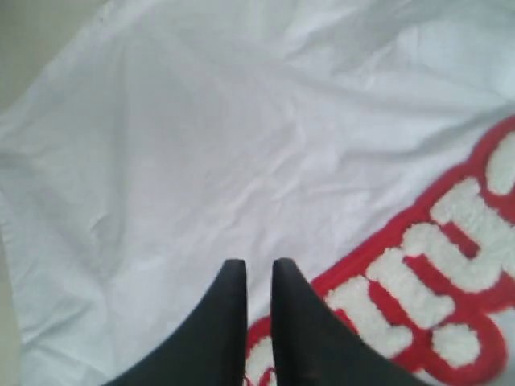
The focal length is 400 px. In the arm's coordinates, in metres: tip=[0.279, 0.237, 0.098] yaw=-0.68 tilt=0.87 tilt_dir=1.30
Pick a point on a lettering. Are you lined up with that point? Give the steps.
Lettering: at (435, 258)
Going straight down, the gripper lands at: (342, 317)
Gap right in the image ≈ 0.050 m
Gap up in the image ≈ 0.027 m
Image right, in the arm's axes = (cos(yaw), sin(yaw)) = (cos(-0.68), sin(-0.68)) = (0.778, -0.629)
Image up, in the arm's axes = (-sin(yaw), cos(yaw)) = (0.629, 0.778)
Move = gap right · image right + gap up · image up = 0.050 · (0.778, -0.629) + 0.027 · (0.629, 0.778) = (0.056, -0.010) m
Target = tip + move = (0.279, 0.237) + (0.056, -0.010) = (0.335, 0.227) m
Length of the move = √(0.056² + (-0.010)²) = 0.057 m
Lined up (within 0.02 m)? 0.057 ≥ 0.02, so no
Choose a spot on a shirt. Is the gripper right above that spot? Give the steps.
Shirt: at (201, 121)
Going straight down, the gripper lands at: (342, 317)
Gap right in the image ≈ -0.101 m
Gap up in the image ≈ 0.149 m
Image right, in the arm's axes = (cos(yaw), sin(yaw)) = (cos(-0.68), sin(-0.68)) = (0.778, -0.629)
Image up, in the arm's axes = (-sin(yaw), cos(yaw)) = (0.629, 0.778)
Move = gap right · image right + gap up · image up = -0.101 · (0.778, -0.629) + 0.149 · (0.629, 0.778) = (0.015, 0.179) m
Target = tip + move = (0.279, 0.237) + (0.015, 0.179) = (0.294, 0.416) m
Length of the move = √(0.015² + 0.179²) = 0.180 m
Lined up (within 0.02 m)? 0.180 ≥ 0.02, so no
